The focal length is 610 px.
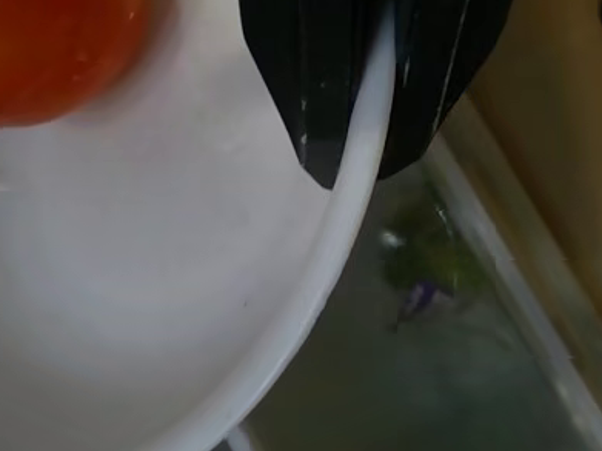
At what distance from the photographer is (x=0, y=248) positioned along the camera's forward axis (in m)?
0.153

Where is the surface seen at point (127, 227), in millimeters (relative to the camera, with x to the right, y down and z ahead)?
(-41, 0, 142)

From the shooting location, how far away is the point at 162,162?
14.0cm

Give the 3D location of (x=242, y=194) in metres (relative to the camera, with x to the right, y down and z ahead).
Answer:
(-0.012, -0.006, 0.126)

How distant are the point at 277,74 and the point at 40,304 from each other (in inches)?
3.90

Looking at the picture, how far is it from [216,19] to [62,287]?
0.237 feet

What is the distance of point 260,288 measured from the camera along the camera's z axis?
11.6cm

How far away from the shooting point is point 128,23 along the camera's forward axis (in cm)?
13.1

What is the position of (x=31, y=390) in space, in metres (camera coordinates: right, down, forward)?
(-0.058, 0.036, 0.130)

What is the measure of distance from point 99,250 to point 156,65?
45 millimetres

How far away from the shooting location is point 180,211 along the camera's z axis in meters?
0.136

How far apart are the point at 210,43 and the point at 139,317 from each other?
0.062m

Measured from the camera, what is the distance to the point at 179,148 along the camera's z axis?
0.138m

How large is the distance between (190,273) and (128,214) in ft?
0.079

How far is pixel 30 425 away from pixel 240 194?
6.3 cm

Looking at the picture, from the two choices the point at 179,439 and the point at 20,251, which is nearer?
the point at 179,439

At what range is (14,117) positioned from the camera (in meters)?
0.124

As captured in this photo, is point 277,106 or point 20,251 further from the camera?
point 20,251

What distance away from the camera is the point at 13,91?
0.392 ft

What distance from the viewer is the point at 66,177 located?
5.95 inches

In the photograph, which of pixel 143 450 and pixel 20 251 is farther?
pixel 20 251
